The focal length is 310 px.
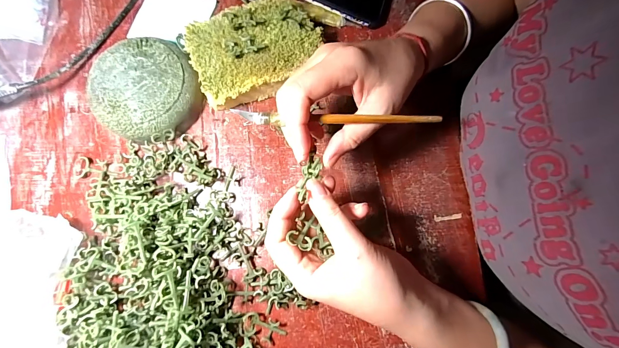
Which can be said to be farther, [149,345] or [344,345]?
[344,345]

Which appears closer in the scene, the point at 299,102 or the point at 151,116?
the point at 299,102

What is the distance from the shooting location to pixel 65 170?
31.1cm

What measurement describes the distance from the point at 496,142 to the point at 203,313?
0.901 ft

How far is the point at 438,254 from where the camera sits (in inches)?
12.13

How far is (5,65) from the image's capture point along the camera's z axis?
0.315 metres

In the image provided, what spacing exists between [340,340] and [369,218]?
0.119m

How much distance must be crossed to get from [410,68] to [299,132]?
0.102 meters

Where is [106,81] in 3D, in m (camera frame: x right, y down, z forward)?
(-0.194, -0.089, 0.294)

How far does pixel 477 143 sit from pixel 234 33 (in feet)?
0.804

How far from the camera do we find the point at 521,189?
0.220m

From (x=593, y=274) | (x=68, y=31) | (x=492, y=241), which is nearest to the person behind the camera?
(x=593, y=274)

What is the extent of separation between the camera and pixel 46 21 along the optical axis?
33.4 cm

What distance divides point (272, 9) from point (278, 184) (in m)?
0.179

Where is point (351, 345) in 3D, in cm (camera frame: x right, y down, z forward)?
(3.9, 16.2, 29.0)

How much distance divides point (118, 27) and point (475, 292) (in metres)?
0.469

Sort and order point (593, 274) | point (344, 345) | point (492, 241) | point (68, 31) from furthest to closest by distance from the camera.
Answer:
point (68, 31)
point (344, 345)
point (492, 241)
point (593, 274)

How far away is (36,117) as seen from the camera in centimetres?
32.1

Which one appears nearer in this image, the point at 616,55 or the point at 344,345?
the point at 616,55

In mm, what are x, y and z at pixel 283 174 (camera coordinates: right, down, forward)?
(-27, 1, 319)

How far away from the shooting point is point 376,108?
0.780 feet

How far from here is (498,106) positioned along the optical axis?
0.235 metres

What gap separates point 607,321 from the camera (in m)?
0.175
